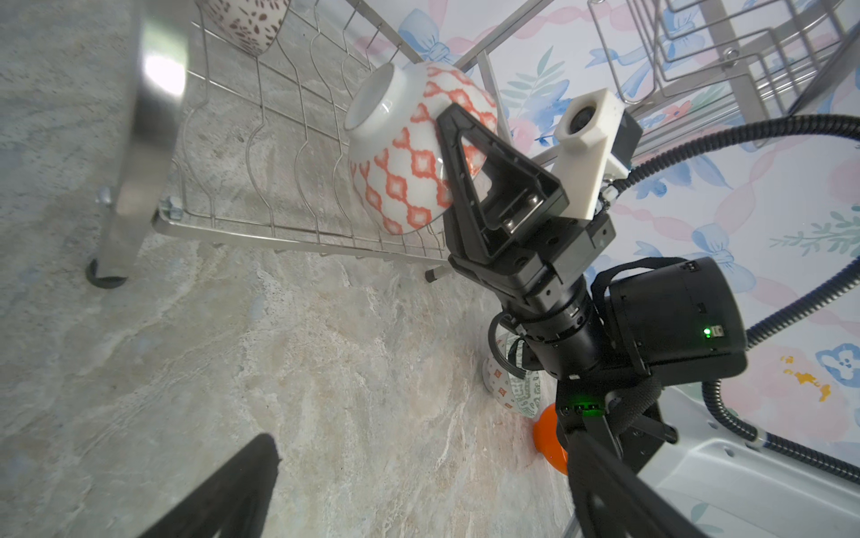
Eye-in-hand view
The remaining forward travel before the fingers are even with the orange-lattice bowl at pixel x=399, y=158 is 12.0 centimeters.
In the left-right direction, the orange-lattice bowl is displaced from the claw by 1.1 centimeters to the left.
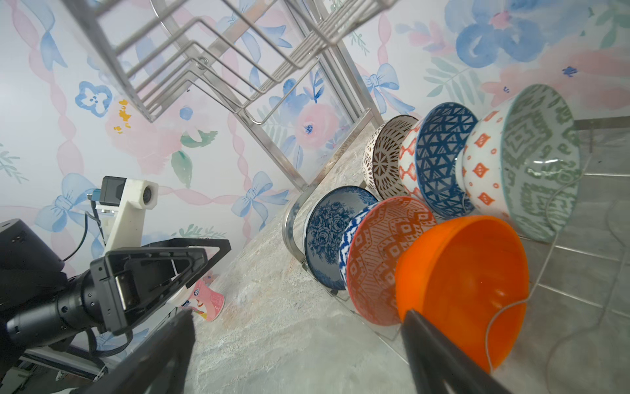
The remaining forward travel before the fingers are even with the orange bowl at pixel x=467, y=279 is 7.0 centimeters.
In the left-right direction, the orange bowl at pixel x=467, y=279 is displaced from the claw by 14.1 centimeters to the right.
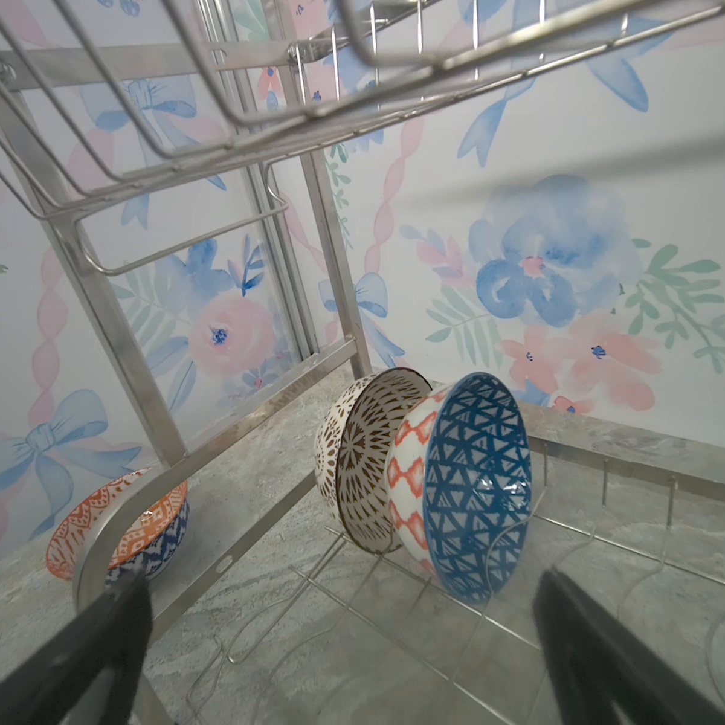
The remaining forward travel before the fingers are even with the brown lattice bowl at pixel x=371, y=464 is 14.0 centimeters.
In the left-right direction, the orange-red diamond bowl at pixel x=407, y=478 is displaced from the claw by 3.4 centimeters to the right.
